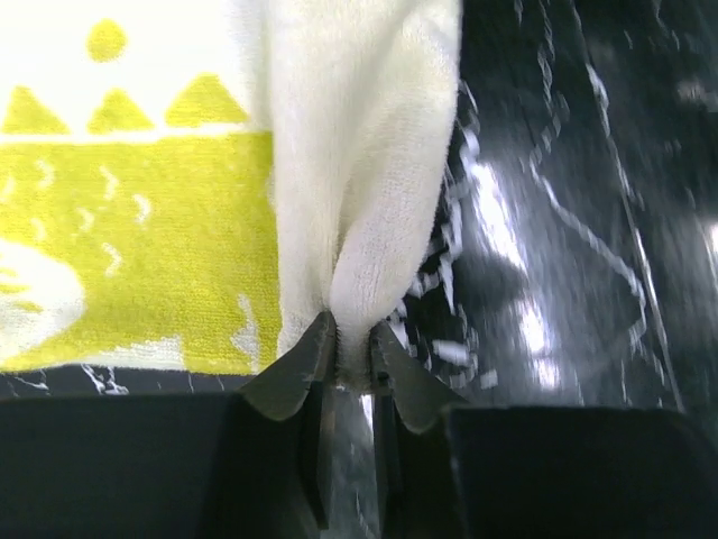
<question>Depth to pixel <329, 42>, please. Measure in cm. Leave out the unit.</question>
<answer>13.2</answer>
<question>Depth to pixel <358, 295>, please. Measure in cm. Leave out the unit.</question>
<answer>13.2</answer>
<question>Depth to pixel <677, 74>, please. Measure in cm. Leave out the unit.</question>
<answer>13.3</answer>
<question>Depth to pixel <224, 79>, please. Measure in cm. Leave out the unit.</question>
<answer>14.1</answer>
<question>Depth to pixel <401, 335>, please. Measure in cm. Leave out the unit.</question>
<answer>16.0</answer>
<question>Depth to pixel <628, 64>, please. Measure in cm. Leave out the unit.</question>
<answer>13.4</answer>
